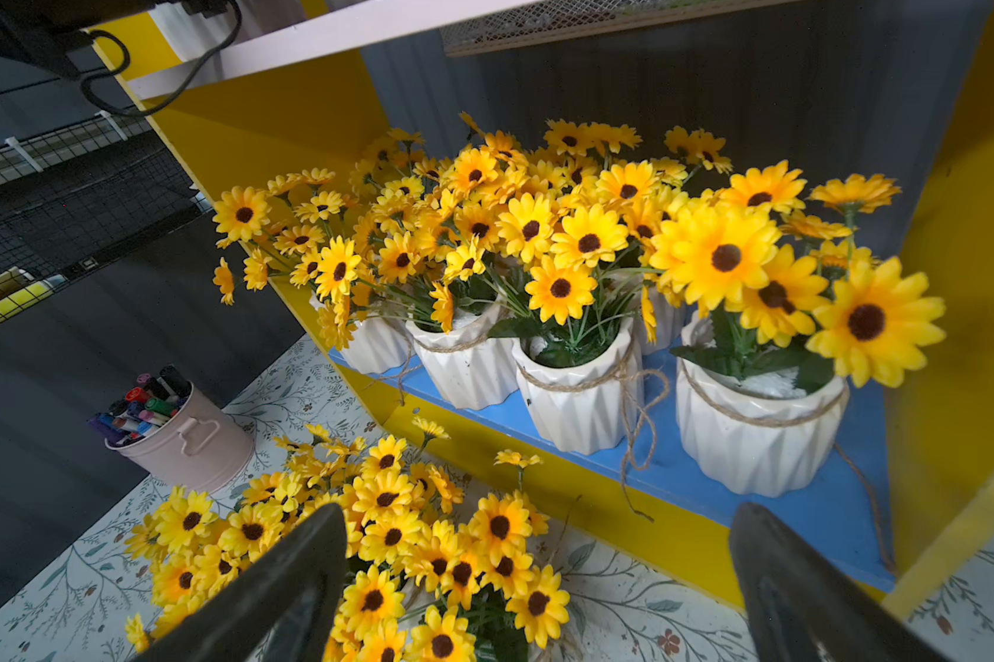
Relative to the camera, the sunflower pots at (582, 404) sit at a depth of 25.6 cm.
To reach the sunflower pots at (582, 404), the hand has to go right.
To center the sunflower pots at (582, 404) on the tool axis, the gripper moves 2.2 cm to the right and 8.2 cm down.
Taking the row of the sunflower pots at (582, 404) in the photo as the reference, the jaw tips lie below it.
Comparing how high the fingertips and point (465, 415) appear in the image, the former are lower.
